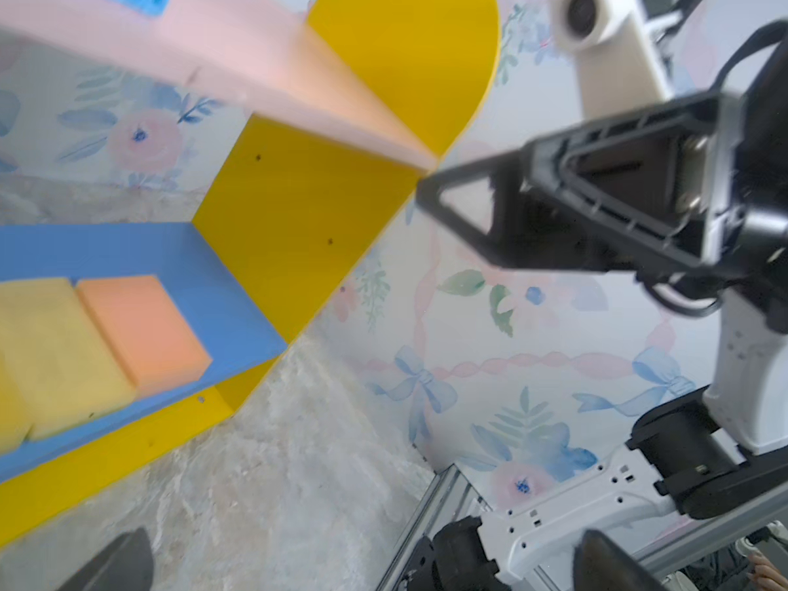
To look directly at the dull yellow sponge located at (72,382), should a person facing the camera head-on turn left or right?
right
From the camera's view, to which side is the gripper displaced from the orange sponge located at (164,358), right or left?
right
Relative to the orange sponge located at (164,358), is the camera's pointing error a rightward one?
yes
